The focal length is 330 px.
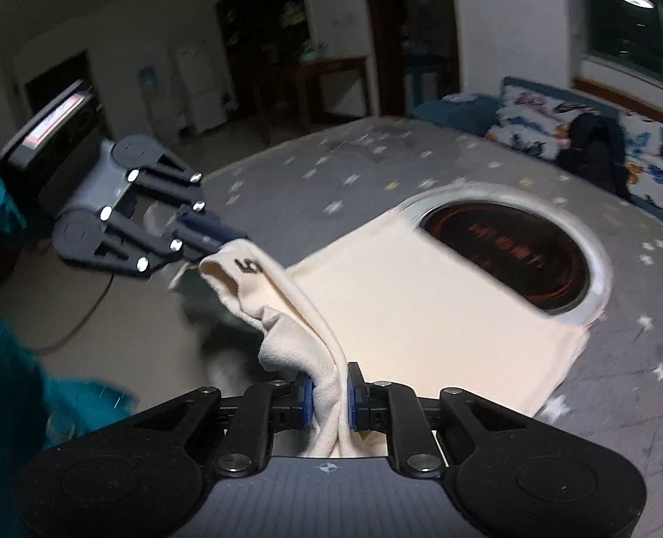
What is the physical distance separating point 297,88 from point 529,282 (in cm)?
252.3

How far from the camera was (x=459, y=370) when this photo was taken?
0.250 meters

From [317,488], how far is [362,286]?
0.993ft

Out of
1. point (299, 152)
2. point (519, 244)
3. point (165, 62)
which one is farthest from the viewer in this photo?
point (165, 62)

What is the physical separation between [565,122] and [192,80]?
15.033 ft

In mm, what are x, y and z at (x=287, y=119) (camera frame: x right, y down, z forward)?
(-530, -1846, 3680)

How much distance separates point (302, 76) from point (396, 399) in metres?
2.717

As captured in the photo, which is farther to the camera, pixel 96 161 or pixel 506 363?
pixel 506 363

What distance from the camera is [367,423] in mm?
97

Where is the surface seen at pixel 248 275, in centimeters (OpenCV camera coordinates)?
(-4.8, 0.4, 18.4)

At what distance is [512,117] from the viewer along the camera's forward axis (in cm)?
149.2

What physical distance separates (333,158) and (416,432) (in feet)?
2.131

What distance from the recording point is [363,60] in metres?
2.445

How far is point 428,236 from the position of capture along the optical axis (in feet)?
1.314

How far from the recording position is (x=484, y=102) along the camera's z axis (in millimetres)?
1515

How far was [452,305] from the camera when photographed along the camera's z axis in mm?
306

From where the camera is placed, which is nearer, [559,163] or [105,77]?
[559,163]

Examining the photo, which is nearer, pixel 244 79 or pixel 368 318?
pixel 368 318

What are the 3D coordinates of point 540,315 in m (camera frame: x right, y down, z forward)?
(0.211, 0.044, 0.277)

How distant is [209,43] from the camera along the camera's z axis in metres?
3.750

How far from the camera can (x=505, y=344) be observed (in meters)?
0.260

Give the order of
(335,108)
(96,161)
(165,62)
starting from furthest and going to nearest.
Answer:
(165,62), (335,108), (96,161)

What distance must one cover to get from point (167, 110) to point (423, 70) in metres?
3.611
